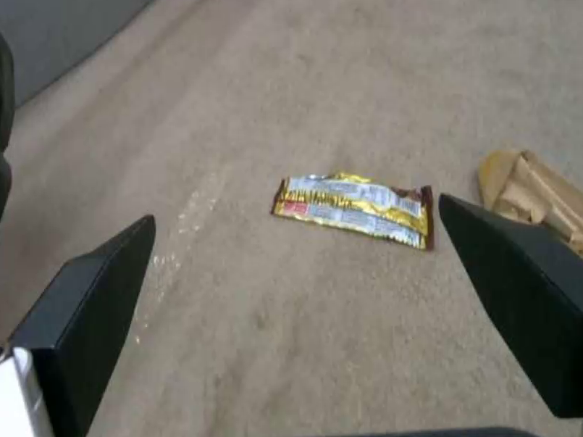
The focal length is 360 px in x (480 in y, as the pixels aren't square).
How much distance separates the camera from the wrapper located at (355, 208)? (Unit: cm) 46.3 centimetres
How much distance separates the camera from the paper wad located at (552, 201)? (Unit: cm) 37.6 centimetres
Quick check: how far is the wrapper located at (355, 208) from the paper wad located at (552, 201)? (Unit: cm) 20.9 centimetres
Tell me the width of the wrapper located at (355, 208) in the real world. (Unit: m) 0.068 metres
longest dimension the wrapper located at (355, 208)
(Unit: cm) 20.1 centimetres
